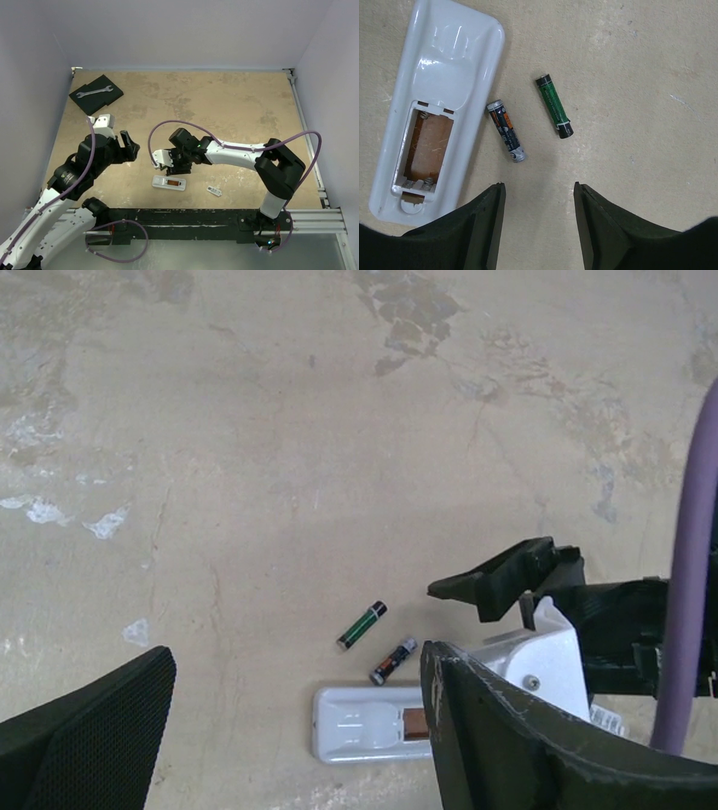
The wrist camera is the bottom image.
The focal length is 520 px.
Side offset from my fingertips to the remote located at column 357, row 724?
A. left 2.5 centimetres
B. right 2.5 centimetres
B.
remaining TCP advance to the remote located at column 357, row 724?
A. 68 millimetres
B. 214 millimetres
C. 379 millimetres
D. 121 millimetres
A.
